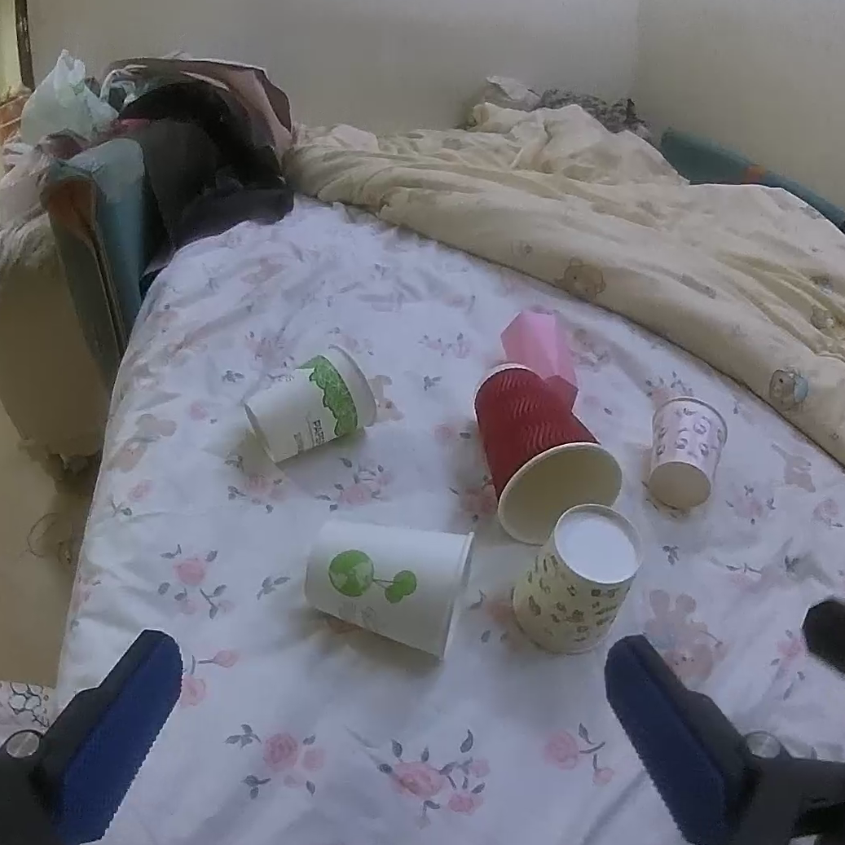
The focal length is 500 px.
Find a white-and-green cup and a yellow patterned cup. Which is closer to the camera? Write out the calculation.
White-and-green cup: pixel (312, 415), depth ~ 35.2 cm
Yellow patterned cup: pixel (581, 587), depth ~ 24.6 cm
Comparison: 24.6 < 35.2
Closer: yellow patterned cup
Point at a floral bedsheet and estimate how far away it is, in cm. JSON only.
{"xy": [357, 786], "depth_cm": 21.9}
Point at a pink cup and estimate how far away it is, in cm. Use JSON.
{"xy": [540, 346], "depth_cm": 42.8}
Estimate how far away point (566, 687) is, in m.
0.266
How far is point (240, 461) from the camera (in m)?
0.369
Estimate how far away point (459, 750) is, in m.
0.237
